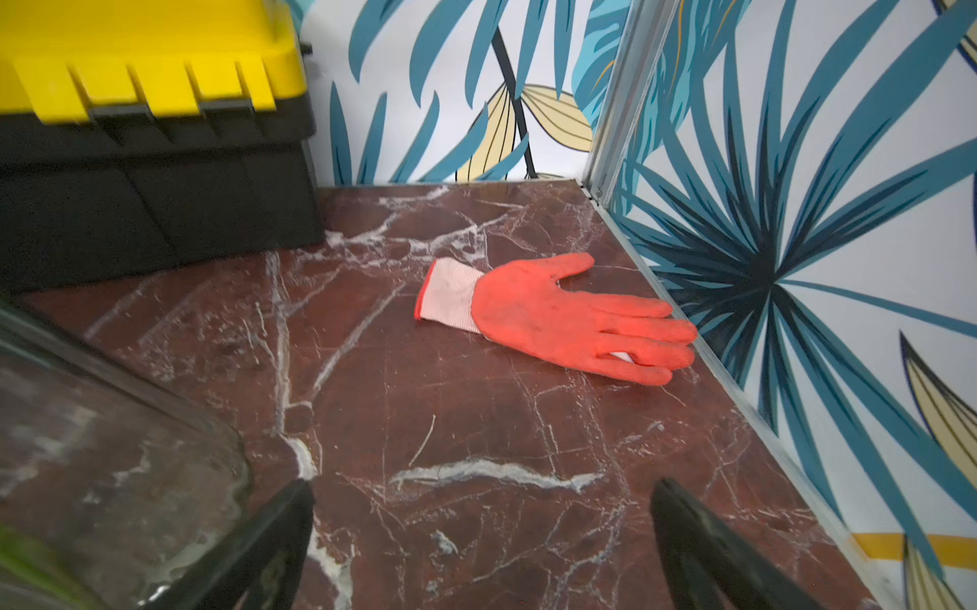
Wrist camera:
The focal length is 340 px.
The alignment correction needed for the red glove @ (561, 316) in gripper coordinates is 6.6 centimetres to the right and 5.3 centimetres down.
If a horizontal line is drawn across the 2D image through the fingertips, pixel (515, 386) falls above it.
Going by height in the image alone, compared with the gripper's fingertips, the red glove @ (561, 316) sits higher.
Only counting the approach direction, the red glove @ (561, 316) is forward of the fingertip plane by 19.1 centimetres.
